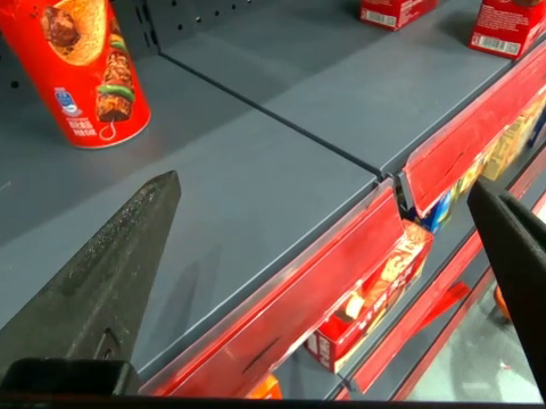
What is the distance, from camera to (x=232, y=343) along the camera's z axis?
17.4cm

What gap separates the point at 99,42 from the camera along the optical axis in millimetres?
237

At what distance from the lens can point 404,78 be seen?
1.005 feet

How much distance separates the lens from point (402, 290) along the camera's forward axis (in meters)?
0.58

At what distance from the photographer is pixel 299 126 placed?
0.27 meters

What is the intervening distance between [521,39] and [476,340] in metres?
0.93

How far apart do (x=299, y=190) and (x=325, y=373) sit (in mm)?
416

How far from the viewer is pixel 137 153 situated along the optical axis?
26.4 cm

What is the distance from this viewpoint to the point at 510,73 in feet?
1.04

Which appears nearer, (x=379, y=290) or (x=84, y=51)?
(x=84, y=51)

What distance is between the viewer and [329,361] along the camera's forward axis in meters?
0.52

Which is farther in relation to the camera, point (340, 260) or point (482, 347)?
point (482, 347)

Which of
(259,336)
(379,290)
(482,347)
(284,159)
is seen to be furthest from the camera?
(482,347)

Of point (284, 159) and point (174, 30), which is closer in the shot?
point (284, 159)

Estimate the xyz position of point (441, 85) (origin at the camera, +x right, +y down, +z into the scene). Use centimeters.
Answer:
(13.9, -9.8, 30.0)

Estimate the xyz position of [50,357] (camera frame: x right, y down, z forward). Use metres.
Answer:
(-0.039, 0.027, 0.068)

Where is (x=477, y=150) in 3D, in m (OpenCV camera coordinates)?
(0.170, -0.045, 0.301)

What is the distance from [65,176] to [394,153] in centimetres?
21.8

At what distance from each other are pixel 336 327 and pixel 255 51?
34.6 cm

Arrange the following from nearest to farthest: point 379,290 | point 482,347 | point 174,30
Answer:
point 174,30 → point 379,290 → point 482,347

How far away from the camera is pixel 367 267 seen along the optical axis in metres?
0.23

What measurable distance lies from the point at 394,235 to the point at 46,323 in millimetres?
209

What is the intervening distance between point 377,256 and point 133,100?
200 millimetres
